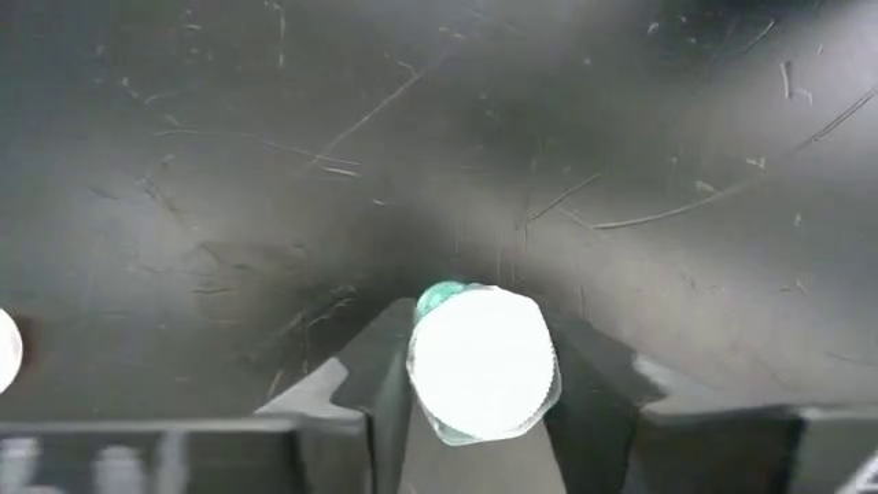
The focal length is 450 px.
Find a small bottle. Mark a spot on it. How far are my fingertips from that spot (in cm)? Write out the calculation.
Where the fingertips would meet: at (480, 319), depth ≈ 10.9 cm
Small bottle: at (483, 362), depth ≈ 7.8 cm
Ahead = object depth − fingertip depth = 7.8 − 10.9 = -3.1 cm
Right of the fingertips ≈ -0.2 cm
Down from the fingertips ≈ 0.2 cm
Straight-line distance = √(ahead² + right² + down²) = √((-3.1)² + (-0.2)² + 0.2²) = 3.1 cm
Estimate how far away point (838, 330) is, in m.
0.149
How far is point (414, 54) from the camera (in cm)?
14.6
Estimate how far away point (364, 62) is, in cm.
14.6
